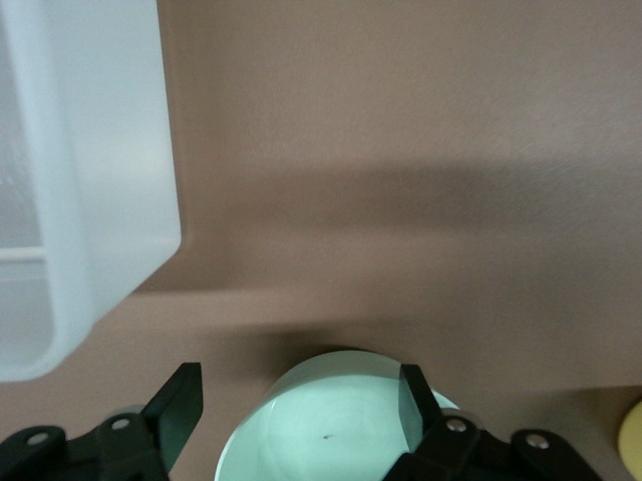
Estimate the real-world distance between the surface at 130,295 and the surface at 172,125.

about 8.5 cm

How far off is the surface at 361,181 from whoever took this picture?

about 18.1 cm

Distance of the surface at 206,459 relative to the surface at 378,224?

about 15.5 cm

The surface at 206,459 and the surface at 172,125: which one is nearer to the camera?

the surface at 172,125

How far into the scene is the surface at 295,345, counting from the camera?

about 19.6 cm

